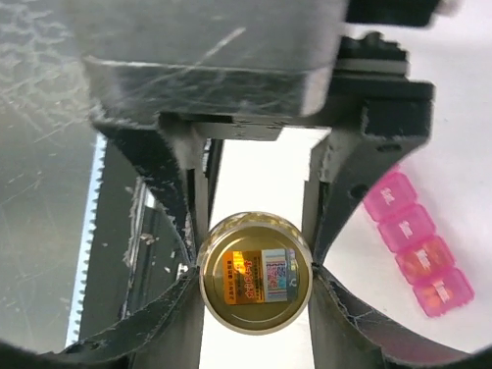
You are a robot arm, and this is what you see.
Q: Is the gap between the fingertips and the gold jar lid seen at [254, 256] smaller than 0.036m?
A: Yep
